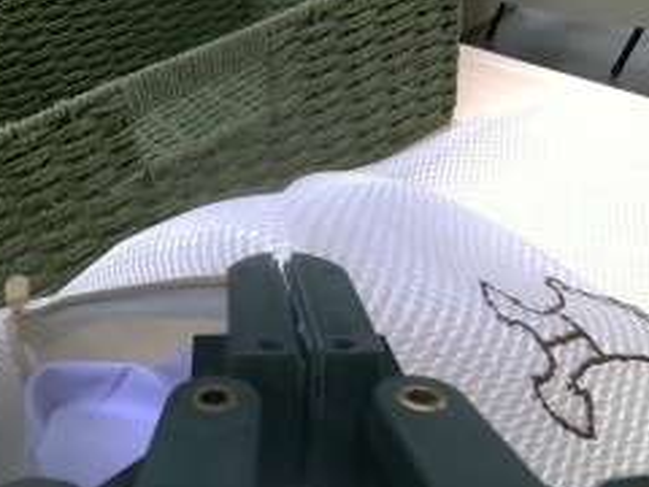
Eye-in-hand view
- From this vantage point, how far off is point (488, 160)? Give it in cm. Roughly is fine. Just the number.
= 38
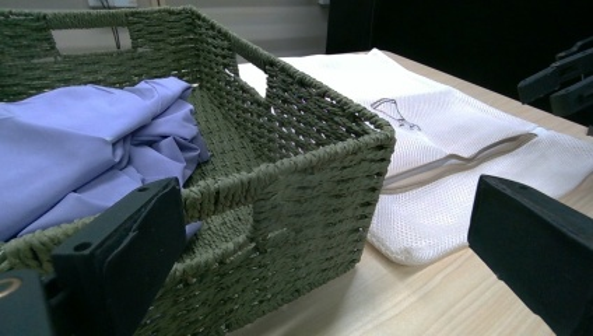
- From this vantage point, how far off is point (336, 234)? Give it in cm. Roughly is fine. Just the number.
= 19
